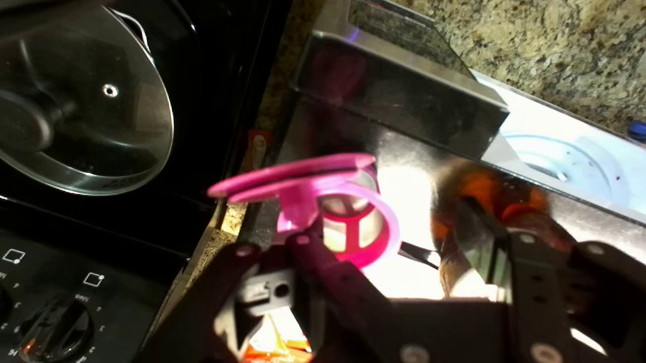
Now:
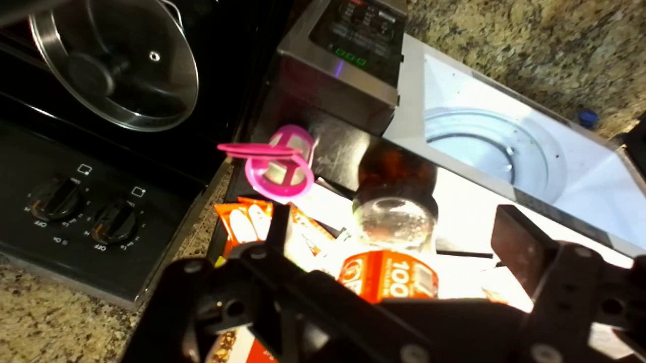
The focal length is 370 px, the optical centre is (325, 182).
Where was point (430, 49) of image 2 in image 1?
hidden
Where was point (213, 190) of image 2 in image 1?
[195, 263]
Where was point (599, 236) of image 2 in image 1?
out of view
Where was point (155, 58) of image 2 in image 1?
[112, 93]
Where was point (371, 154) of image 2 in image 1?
[460, 190]
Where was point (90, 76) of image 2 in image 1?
[14, 122]
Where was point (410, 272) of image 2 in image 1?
out of view
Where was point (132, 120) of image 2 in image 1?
[82, 183]
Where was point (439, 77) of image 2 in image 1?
hidden
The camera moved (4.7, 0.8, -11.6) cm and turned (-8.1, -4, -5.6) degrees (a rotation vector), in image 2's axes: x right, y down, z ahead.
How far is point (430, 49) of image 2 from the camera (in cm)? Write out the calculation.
Match in image 1: hidden, so can't triangulate
Estimated depth ≈ 48.5 cm
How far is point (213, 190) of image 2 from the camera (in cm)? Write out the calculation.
Match in image 1: (195, 263)
Lens distortion: small
Without the rotation = (195, 263) rotated by (8.1, 4, 5.6) degrees = (221, 197)
Parallax in x = 221 - 213 = 8 px, too small to triangulate
Estimated depth ≈ 63.3 cm
